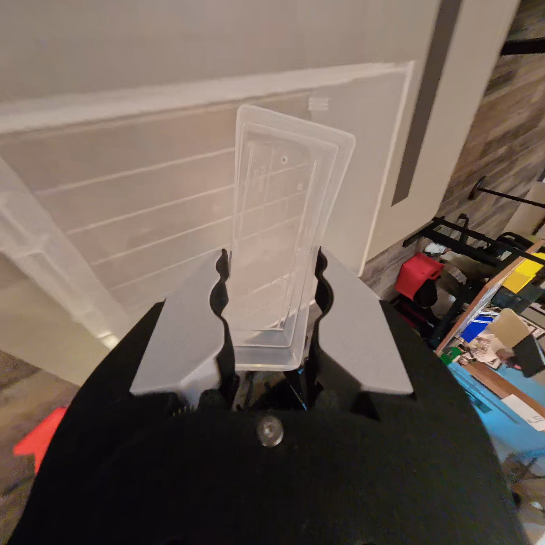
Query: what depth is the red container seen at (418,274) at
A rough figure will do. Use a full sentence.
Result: From where the picture was taken, the red container seen at (418,274) is about 230 centimeters away.
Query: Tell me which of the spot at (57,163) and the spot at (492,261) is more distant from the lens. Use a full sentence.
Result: Of the pair the spot at (57,163) and the spot at (492,261), the one farther out is the spot at (492,261).
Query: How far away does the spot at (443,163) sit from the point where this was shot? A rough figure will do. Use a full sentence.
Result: Seen from the camera, the spot at (443,163) lies at a depth of 46 centimeters.
